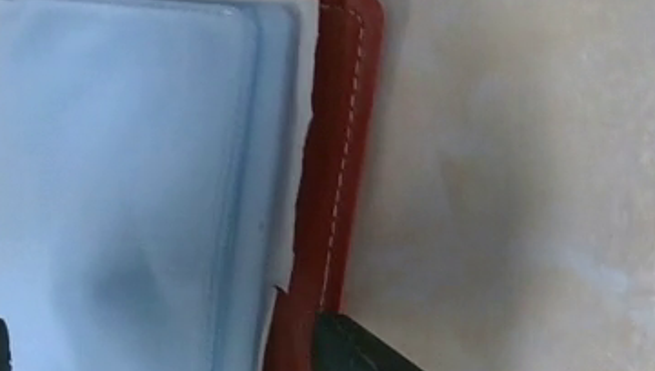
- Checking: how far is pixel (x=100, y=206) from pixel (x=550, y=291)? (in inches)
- 3.4 inches
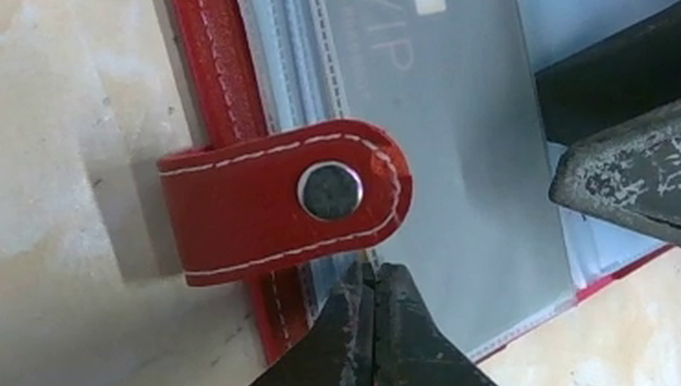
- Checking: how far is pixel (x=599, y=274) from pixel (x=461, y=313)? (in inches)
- 2.0 inches
